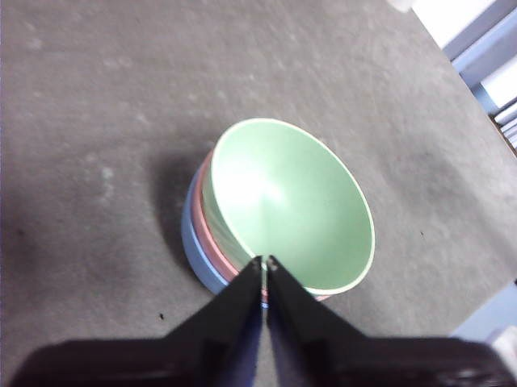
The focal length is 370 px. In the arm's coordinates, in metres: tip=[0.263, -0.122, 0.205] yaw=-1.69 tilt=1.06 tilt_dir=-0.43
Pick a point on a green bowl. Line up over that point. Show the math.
Green bowl: at (292, 205)
Going straight down, the gripper lands at: (141, 366)
Gap right in the image ~ 0.109 m
Gap up in the image ~ 0.148 m
Image right, in the arm's axes = (cos(yaw), sin(yaw)) = (cos(-1.69), sin(-1.69)) = (-0.119, -0.993)
Image up, in the arm's axes = (-sin(yaw), cos(yaw)) = (0.993, -0.119)
Move = gap right * image right + gap up * image up = 0.109 * (-0.119, -0.993) + 0.148 * (0.993, -0.119) = (0.134, -0.126) m
Goal = tip + move = (0.263, -0.122) + (0.134, -0.126) = (0.397, -0.248) m
Length of the move = sqrt(0.134**2 + (-0.126)**2) = 0.184 m
Lined up already (within 0.02 m)? 0.184 >= 0.02, so no
